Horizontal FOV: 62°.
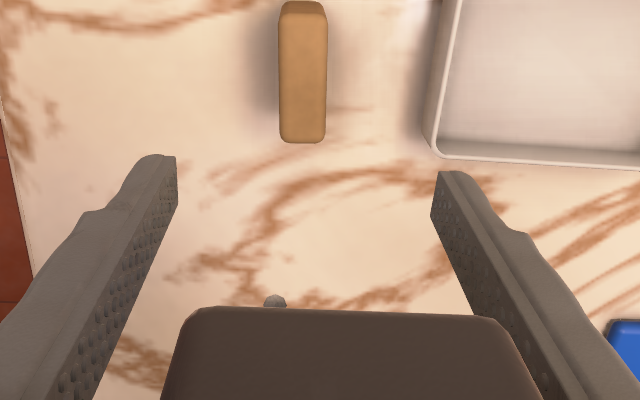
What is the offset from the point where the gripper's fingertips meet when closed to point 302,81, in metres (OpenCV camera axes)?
(-0.004, -0.049, 0.069)

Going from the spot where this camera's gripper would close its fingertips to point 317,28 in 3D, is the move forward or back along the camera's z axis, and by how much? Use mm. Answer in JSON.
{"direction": "forward", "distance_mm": 59}

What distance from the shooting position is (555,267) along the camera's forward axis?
0.351 meters

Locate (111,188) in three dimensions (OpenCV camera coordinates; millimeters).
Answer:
(-123, -7, 313)

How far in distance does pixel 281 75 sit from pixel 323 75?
0.062 feet

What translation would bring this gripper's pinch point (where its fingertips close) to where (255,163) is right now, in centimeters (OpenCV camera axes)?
(-3.4, -1.7, 14.1)

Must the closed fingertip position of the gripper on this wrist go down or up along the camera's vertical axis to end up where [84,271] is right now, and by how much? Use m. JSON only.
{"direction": "down", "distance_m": 0.018}

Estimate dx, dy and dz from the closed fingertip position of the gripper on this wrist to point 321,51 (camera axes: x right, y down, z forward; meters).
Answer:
(0.005, -0.061, 0.064)

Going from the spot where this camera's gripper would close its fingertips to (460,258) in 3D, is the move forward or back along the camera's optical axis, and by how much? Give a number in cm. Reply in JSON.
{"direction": "back", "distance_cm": 2.7}

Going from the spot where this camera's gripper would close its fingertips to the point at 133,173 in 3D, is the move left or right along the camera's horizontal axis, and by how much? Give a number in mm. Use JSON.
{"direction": "left", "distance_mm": 48}

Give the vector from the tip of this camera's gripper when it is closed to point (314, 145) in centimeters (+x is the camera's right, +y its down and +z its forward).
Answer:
(0.1, -2.7, 13.7)

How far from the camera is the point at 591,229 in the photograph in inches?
13.32

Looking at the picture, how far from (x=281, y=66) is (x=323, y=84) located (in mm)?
20

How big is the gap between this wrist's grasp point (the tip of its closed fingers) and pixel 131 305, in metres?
0.067

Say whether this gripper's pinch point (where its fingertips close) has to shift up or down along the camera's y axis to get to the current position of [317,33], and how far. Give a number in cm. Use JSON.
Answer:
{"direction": "up", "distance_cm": 6.8}

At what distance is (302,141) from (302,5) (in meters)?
0.064

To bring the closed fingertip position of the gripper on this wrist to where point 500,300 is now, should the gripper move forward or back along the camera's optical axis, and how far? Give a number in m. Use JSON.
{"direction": "back", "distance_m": 0.054}

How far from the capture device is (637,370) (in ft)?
1.246

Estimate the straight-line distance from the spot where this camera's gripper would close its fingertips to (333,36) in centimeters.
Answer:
13.7

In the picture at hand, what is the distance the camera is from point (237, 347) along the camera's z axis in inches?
1.77
